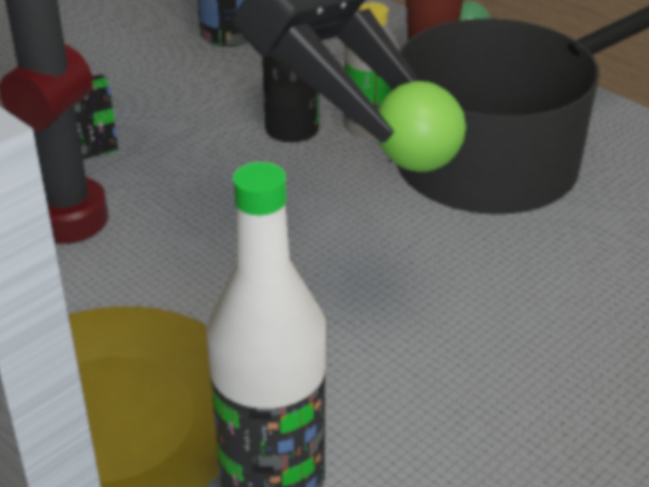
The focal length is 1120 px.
Depth check: which is nearer the camera, the bottle @ (268, 380) or the pot @ (519, 84)?
Answer:
The bottle.
How far is it from the bottle @ (268, 380) over to the pot @ (519, 84) (cm)?
Answer:
65.0 cm.
Along the viewing direction, how far away is the surface at (110, 315) (cm)?
Answer:
97.3 cm.
Which one's further back, the surface at (93, 202) or the surface at (33, 477)?
Answer:
The surface at (93, 202).
Tell me the distance from the viewpoint to the surface at (220, 11). Measure in cm.
Answer:
135.1 cm.
Let me know the depth of the surface at (56, 186). Measure in cm.
Answer:
105.0 cm.
